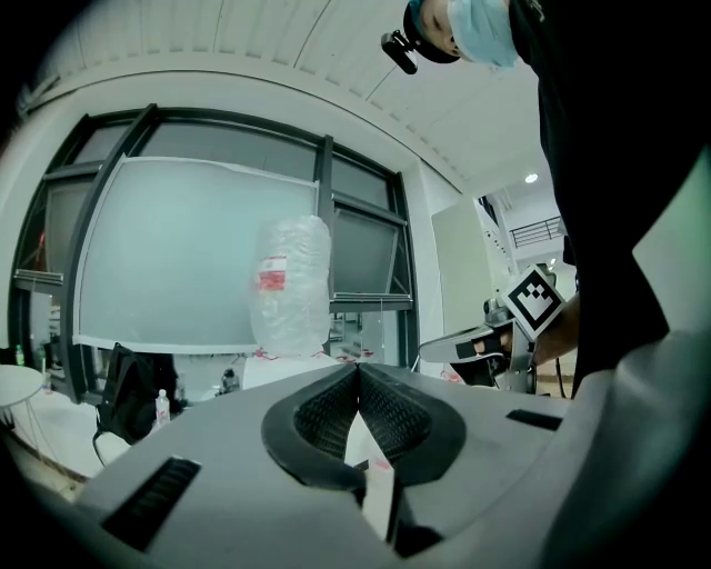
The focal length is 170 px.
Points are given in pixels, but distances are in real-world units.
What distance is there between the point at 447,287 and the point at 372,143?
1.657 meters

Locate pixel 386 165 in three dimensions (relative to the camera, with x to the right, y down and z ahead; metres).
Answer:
(0.369, -1.449, 1.787)

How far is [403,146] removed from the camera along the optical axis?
1.570 m

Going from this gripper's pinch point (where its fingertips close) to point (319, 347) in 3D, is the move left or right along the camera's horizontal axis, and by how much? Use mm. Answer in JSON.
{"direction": "left", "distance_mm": 123}

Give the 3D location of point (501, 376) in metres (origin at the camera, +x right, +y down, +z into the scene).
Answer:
(0.200, 0.128, 0.169)

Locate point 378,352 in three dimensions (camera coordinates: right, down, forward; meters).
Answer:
(0.266, 0.834, 1.901)

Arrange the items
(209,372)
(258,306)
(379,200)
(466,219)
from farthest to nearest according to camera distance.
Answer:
(379,200) > (466,219) > (209,372) > (258,306)

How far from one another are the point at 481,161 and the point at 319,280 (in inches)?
116.48

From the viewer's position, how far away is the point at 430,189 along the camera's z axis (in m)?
1.659

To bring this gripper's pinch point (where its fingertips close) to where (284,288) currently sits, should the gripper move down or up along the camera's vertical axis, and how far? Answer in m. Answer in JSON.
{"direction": "up", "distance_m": 0.038}

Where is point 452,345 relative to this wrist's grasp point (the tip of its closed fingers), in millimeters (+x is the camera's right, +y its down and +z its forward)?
(116, 26, 81)

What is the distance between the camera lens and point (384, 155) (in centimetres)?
164.3

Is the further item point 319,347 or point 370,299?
point 370,299

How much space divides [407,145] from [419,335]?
2099 mm

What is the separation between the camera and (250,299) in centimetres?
46.2

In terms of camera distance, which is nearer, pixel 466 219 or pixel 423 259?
pixel 466 219

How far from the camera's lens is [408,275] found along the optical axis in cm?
164.0

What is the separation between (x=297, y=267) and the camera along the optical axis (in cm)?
47.9

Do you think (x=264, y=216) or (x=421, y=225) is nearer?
(x=264, y=216)

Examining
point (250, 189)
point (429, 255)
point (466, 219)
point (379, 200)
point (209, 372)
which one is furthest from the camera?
point (379, 200)

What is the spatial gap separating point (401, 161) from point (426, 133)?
497 mm

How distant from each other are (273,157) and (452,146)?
2181 millimetres

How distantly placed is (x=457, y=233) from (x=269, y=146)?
1849mm

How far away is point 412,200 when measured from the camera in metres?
1.712

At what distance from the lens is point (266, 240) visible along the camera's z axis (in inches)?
18.83

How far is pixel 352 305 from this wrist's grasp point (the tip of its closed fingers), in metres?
1.129

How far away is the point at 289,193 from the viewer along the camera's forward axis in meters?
1.156
